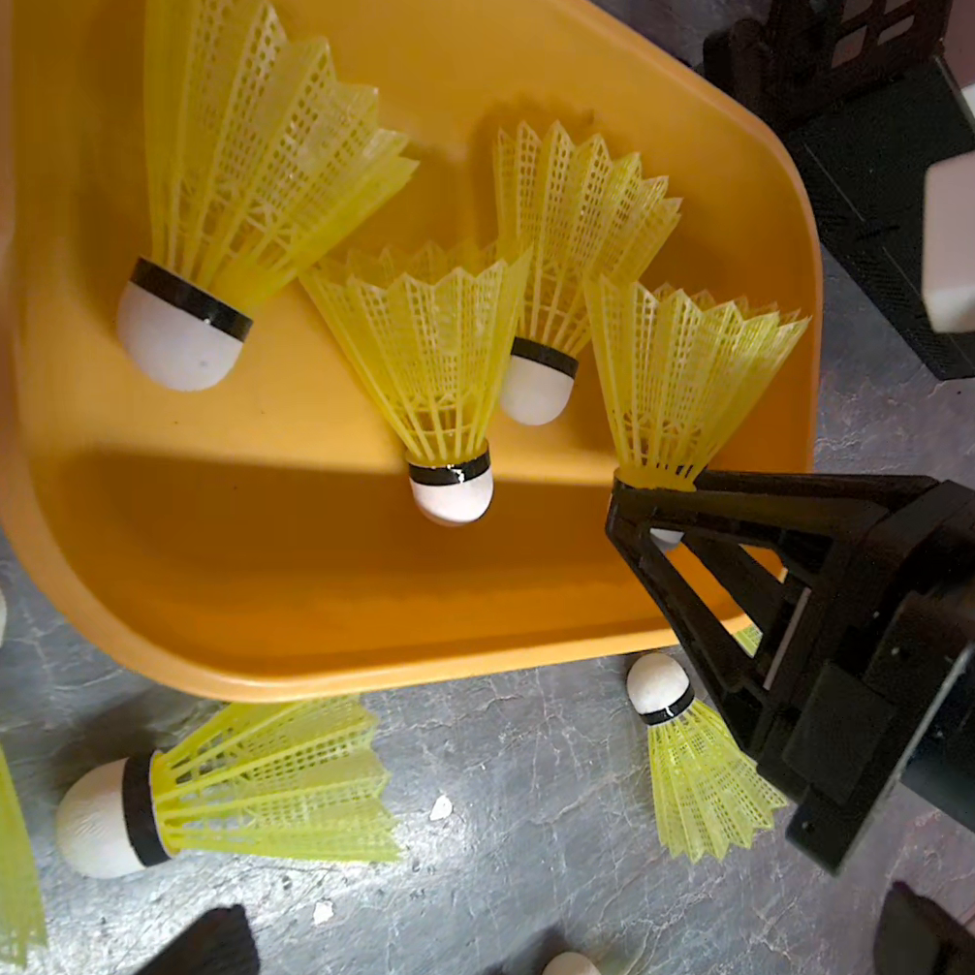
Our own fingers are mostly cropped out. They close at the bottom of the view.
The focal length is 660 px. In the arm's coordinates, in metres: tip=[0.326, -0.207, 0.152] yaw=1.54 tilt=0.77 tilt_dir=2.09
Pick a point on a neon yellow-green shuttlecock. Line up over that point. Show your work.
Neon yellow-green shuttlecock: pixel (268, 784)
Spot straight below the gripper: (347, 757)
Offset right in the image: about -0.015 m
Offset up in the image: about -0.006 m
Image right, in the arm's axes = (cos(yaw), sin(yaw)) = (cos(1.54), sin(1.54)) = (0.031, 1.000)
Image up, in the arm's axes = (-sin(yaw), cos(yaw)) = (-1.000, 0.031)
Move = offset right * image right + offset up * image up = -0.015 * (0.031, 1.000) + (-0.006) * (-1.000, 0.031) = (0.006, -0.015) m
New position = tip + move = (0.326, -0.207) + (0.006, -0.015) = (0.332, -0.222) m
Distance to move = sqrt(0.006^2 + (-0.015)^2) = 0.016 m
Lined up before moving (within 0.02 m)? 0.016 < 0.02, so yes
